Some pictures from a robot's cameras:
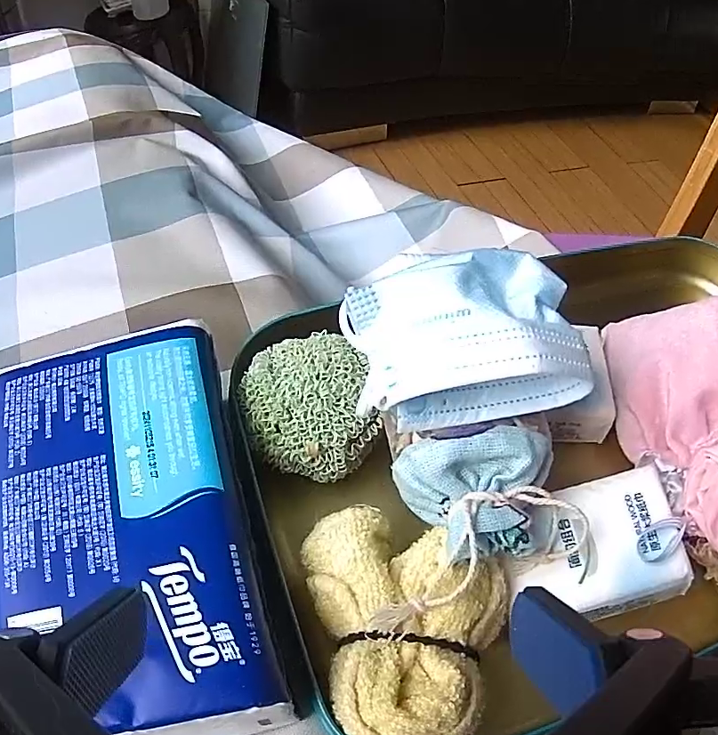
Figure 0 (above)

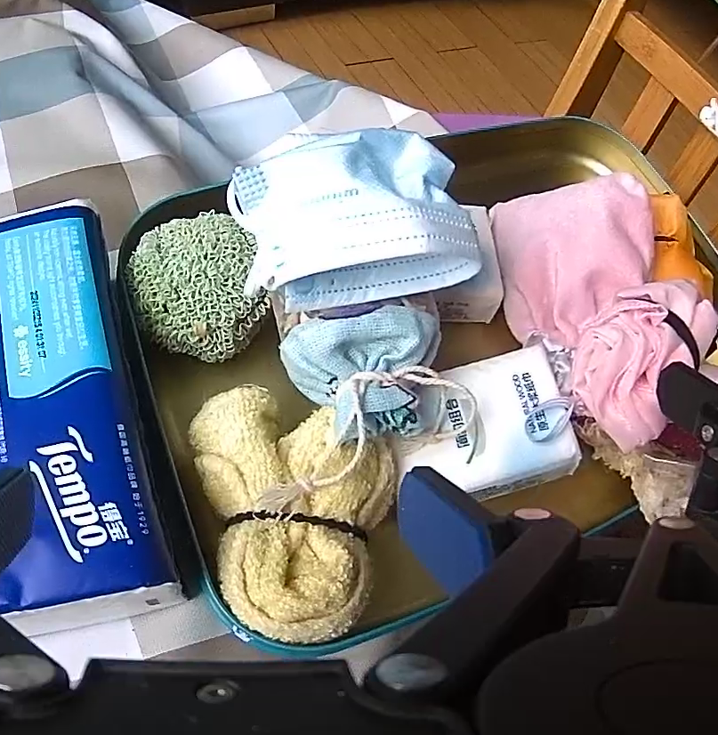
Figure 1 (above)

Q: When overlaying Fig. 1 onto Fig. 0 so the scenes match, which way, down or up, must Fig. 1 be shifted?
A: down
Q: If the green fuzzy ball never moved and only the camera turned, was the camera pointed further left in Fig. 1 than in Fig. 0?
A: no
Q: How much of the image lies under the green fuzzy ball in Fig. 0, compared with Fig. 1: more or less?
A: less
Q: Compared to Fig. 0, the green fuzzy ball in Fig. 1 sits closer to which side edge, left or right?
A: left
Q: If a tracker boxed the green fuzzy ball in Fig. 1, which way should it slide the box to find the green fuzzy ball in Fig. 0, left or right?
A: right
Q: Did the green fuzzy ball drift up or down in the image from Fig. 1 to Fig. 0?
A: down
